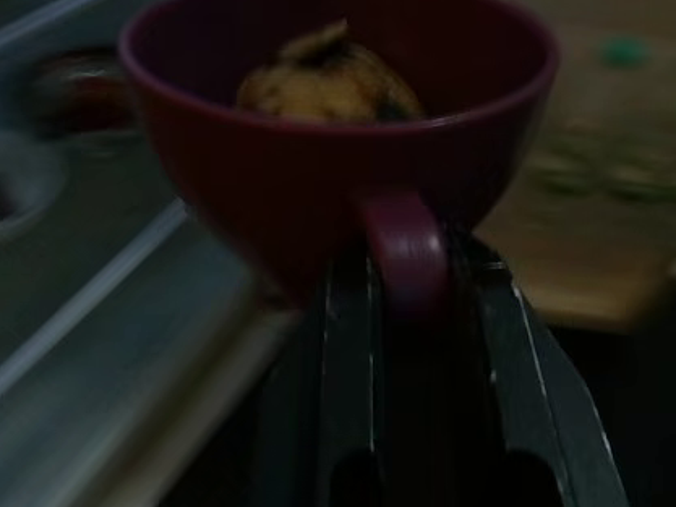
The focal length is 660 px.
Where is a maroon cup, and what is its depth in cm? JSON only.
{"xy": [289, 188], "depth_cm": 10.6}
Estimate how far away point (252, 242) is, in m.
0.120
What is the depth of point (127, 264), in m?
0.649
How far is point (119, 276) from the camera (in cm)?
64.5
